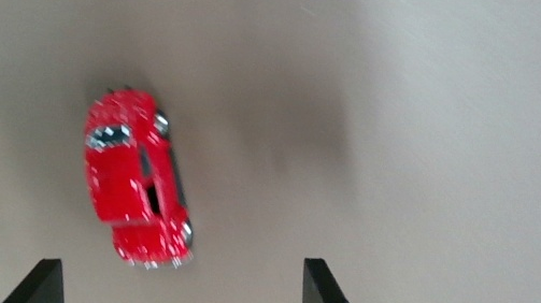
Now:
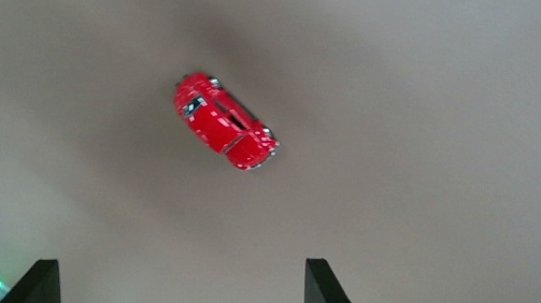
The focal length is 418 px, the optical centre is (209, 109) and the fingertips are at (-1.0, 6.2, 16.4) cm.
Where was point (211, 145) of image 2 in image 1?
[96, 201]
